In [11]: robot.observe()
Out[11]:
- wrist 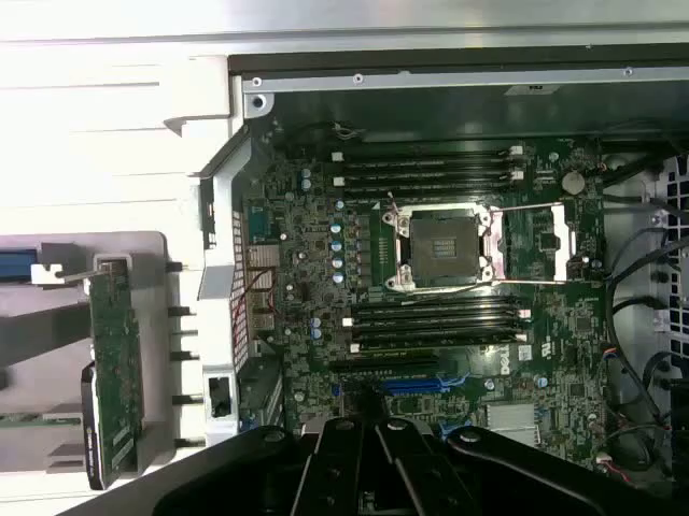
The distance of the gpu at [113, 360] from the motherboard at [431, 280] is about two hundred fifty-six millimetres.
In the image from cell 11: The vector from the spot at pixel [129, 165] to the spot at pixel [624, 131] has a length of four hundred twenty-seven millimetres.
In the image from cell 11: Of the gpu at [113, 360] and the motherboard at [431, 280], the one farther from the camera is the motherboard.
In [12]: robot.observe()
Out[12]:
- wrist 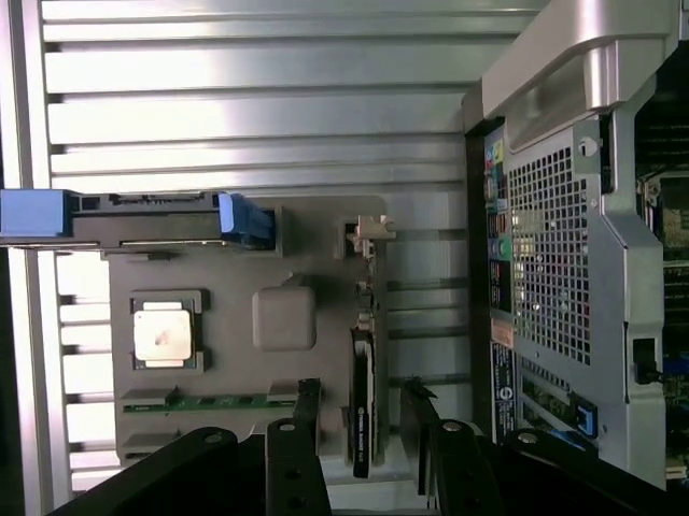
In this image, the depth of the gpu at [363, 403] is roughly two hundred sixty-six millimetres.
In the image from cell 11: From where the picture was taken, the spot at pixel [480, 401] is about three hundred sixty-six millimetres away.
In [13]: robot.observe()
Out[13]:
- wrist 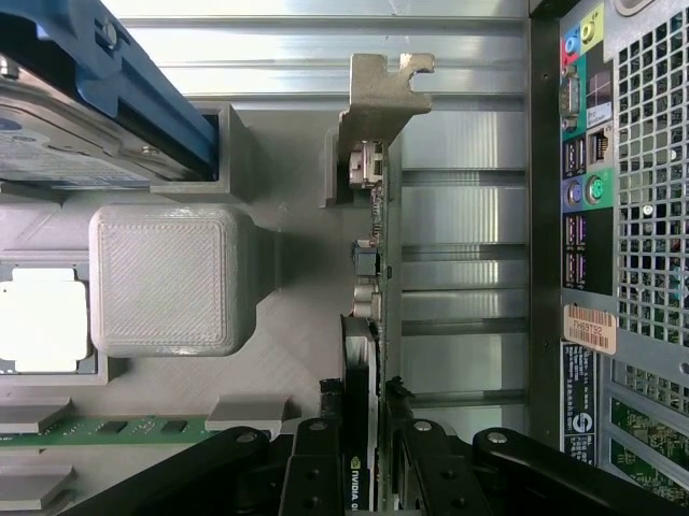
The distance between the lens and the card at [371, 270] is one hundred forty-nine millimetres.
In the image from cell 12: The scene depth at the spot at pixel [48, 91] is three hundred thirty-six millimetres.
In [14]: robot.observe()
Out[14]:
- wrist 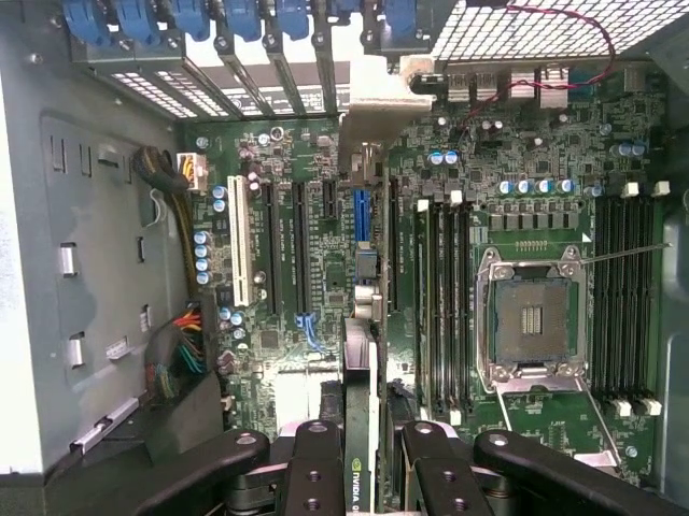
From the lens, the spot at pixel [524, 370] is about two hundred ninety-two millimetres away.
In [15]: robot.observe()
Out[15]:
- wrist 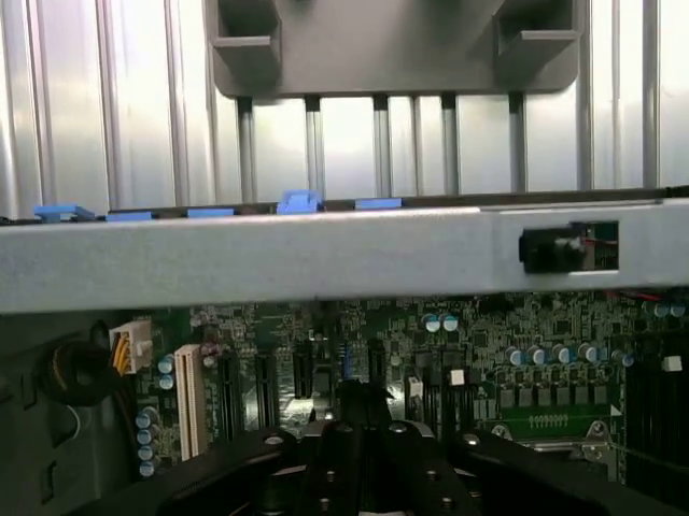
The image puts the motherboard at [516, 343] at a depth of two hundred thirty-four millimetres.
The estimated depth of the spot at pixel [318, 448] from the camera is one hundred one millimetres.
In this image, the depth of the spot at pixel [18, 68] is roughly two hundred forty-one millimetres.
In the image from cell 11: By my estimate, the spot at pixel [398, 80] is two hundred nine millimetres from the camera.
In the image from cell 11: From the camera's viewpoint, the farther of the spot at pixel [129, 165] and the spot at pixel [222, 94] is the spot at pixel [129, 165].
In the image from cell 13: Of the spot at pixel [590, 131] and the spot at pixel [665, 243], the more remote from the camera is the spot at pixel [590, 131].
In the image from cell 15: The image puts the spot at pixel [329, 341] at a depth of two hundred thirty-four millimetres.
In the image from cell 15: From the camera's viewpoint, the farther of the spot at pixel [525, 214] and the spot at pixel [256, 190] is the spot at pixel [256, 190].
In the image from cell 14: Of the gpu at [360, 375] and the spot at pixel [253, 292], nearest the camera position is the gpu at [360, 375].
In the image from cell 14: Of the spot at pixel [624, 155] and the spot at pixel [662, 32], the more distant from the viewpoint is the spot at pixel [624, 155].
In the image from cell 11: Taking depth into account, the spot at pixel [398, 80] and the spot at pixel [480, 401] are two hundred seventy-nine millimetres apart.
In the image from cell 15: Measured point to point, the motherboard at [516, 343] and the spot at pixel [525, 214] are one hundred seventy-two millimetres apart.
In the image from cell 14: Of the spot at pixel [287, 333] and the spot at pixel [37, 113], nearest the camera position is the spot at pixel [37, 113].
